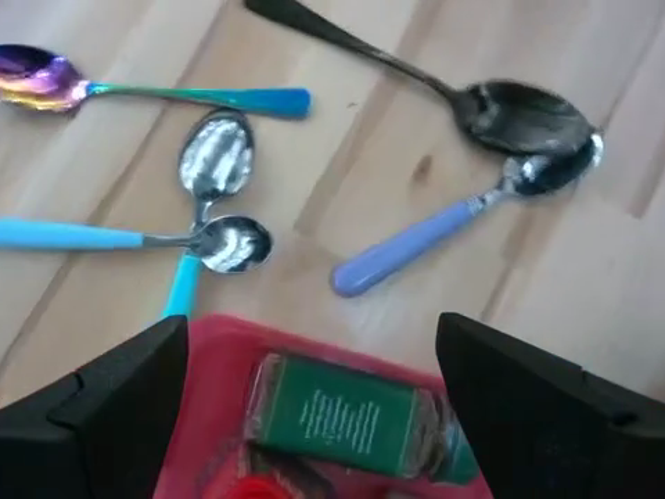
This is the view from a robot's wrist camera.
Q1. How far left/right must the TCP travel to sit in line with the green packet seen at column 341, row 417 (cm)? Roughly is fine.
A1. Right by 2 cm

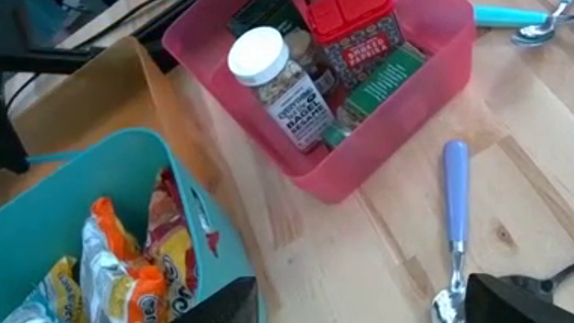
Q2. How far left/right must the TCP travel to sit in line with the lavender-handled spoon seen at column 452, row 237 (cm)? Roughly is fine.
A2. Right by 8 cm

